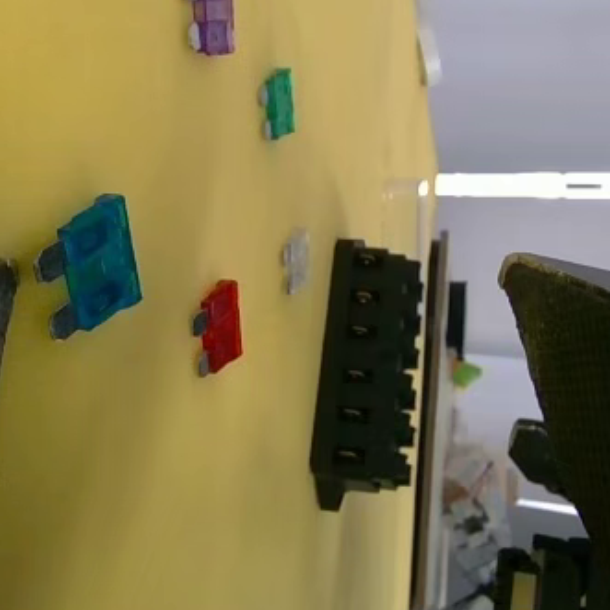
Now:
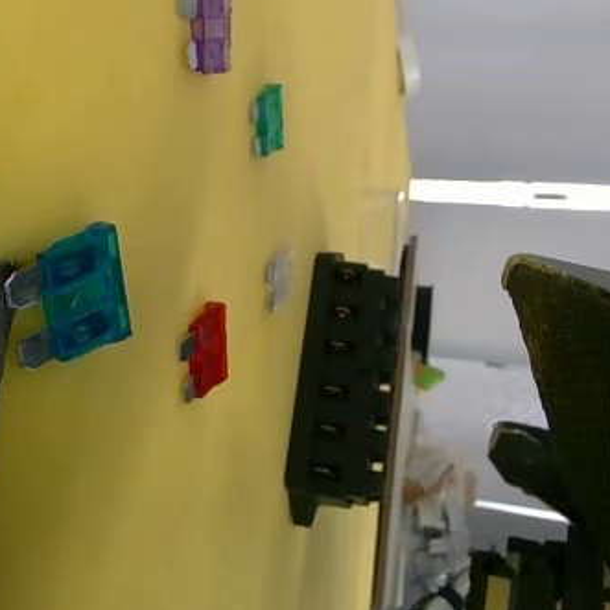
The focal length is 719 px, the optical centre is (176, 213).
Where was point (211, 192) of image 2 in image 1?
[220, 172]
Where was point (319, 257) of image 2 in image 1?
[339, 243]
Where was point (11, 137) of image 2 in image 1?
[14, 107]
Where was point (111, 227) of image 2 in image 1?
[119, 198]
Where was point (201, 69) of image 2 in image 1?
[205, 50]
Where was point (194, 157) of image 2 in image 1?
[201, 136]
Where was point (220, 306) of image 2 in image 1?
[232, 284]
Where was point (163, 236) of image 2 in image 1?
[171, 212]
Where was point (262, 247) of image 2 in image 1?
[277, 230]
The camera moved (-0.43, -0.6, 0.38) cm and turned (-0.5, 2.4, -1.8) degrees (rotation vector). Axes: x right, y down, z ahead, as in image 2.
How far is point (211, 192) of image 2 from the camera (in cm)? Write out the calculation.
In image 1: (220, 172)
Lens distortion: small
Corrected for the turn = (220, 172) rotated by (0.5, -2.4, 1.8) degrees = (191, 167)
Disparity in y = 167 − 192 = -25 px
Pixels from centre = 167 − 213 = -46 px
Depth = (focal length × move down − pixels from centre × move ahead) / disparity = (719 × (-0.6) − (-46) × 0.38) / (-25) = (-431.4 − (-17.48)) / (-25) = -413.92 / (-25) = 16.6 cm
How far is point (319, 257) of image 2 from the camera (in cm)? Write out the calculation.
In image 1: (339, 243)
Lens distortion: small
Corrected for the turn = (339, 243) rotated by (0.5, -2.4, 1.8) degrees = (307, 241)
Disparity in y = 241 − 257 = -16 px
Pixels from centre = 241 − 213 = 28 px
Depth = (focal length × move down − pixels from centre × move ahead) / disparity = (719 × (-0.6) − 28 × 0.38) / (-16) = (-431.4 − 10.64) / (-16) = -442.04 / (-16) = 27.6 cm
